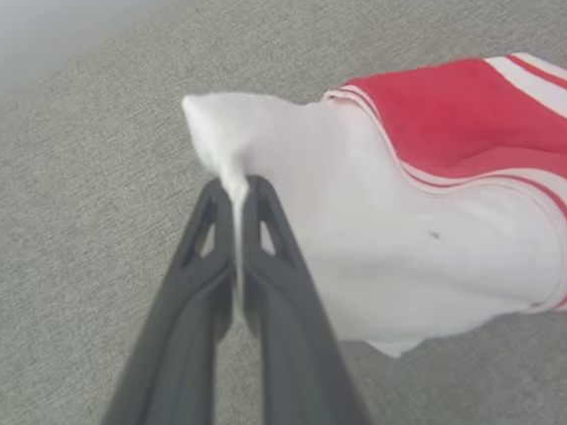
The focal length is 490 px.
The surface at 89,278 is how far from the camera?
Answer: 22.0 cm.
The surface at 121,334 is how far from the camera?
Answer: 20.7 cm.
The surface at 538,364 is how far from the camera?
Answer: 18.3 cm.
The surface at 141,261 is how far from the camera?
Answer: 21.9 cm.
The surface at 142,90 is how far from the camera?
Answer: 26.6 cm.
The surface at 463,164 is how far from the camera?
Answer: 17.7 cm.
